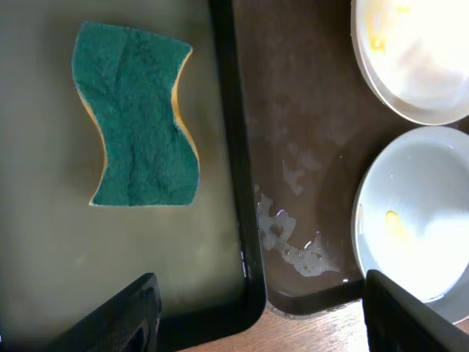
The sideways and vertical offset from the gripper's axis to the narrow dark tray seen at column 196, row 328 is 5 centimeters to the left and 14 centimeters down.
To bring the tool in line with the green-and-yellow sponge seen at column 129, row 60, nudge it left.
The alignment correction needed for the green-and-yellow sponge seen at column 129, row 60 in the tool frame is 9 centimeters to the left and 5 centimeters up.
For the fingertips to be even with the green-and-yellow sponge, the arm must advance 14 centimeters.
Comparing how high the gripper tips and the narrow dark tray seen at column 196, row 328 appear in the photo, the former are higher.
